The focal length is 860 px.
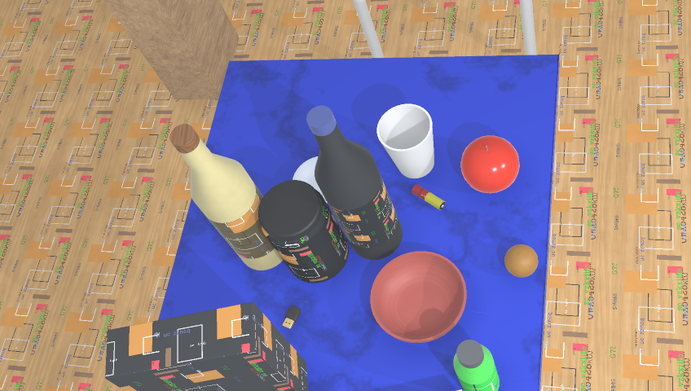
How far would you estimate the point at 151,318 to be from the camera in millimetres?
2132

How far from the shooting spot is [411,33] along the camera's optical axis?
236.9 centimetres

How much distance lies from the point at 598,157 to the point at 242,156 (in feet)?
3.416

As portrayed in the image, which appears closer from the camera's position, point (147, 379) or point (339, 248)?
point (147, 379)

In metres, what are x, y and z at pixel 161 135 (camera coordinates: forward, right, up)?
(2.410, -0.513, 0.167)

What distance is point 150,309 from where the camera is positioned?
2147 mm

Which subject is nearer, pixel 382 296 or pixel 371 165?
pixel 371 165

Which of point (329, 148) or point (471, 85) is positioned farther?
point (471, 85)

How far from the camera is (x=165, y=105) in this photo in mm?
2460

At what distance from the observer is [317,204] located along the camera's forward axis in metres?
1.089

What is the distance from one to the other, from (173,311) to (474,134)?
19.84 inches

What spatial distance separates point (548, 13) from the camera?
2.289m

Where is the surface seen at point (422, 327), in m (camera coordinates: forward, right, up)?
(1.128, 0.101, -0.172)

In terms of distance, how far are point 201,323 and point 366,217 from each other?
253 mm

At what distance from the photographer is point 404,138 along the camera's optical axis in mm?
1247

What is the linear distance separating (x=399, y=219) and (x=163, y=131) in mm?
1350

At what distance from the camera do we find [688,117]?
2.042 metres
